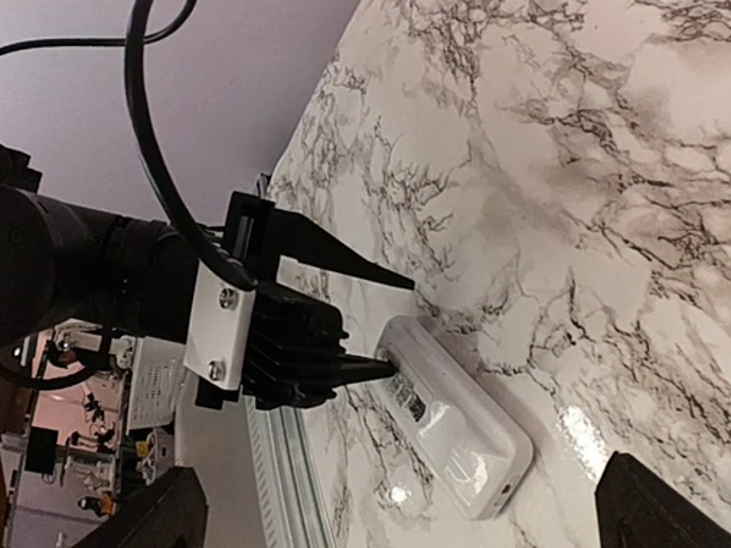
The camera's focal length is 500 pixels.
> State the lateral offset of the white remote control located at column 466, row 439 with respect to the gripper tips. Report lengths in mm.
30 right
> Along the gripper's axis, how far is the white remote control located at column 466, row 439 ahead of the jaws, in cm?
8.5
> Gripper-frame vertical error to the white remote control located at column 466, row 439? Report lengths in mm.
81 down
